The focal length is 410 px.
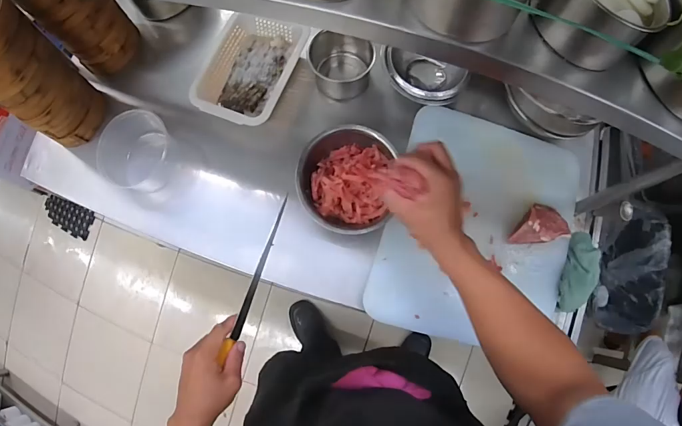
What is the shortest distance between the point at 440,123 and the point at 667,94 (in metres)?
0.427

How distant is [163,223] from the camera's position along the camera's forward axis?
73.1 centimetres

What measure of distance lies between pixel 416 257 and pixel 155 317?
4.038 feet

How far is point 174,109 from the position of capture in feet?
2.528

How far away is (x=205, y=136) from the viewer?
29.85 inches

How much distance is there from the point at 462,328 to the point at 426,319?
0.210ft

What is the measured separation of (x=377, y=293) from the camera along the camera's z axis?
667 mm

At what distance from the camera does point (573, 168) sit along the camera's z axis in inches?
27.58

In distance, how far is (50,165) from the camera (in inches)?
28.45

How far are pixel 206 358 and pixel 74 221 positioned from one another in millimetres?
1378

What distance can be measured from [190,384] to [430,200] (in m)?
0.386

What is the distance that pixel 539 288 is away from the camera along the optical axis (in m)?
0.661

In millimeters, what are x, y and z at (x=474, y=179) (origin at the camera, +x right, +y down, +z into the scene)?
(234, -55, 694)

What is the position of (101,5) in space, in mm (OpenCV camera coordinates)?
(-458, -391, 616)

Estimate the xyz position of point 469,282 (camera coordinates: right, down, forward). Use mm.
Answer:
(157, 86, 482)

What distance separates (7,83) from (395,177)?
0.607 m

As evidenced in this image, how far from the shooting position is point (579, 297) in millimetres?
638

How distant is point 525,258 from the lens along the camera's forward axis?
67.5 cm
